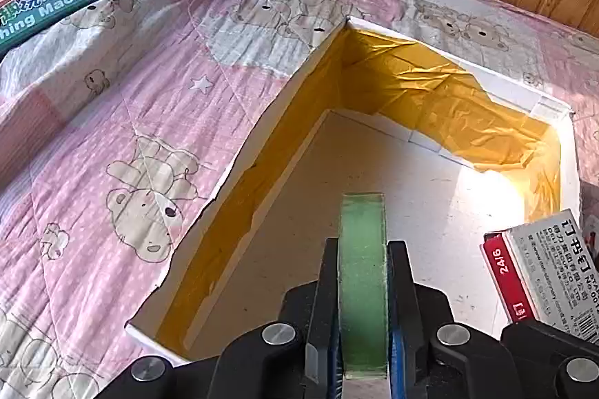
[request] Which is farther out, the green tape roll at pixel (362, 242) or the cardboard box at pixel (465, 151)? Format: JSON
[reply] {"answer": "cardboard box"}
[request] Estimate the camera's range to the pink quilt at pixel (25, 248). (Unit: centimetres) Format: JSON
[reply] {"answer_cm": 27.3}
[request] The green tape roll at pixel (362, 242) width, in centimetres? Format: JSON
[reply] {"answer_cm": 1.0}
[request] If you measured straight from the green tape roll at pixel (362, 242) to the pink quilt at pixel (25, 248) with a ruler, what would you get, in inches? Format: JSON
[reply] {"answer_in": 13.8}
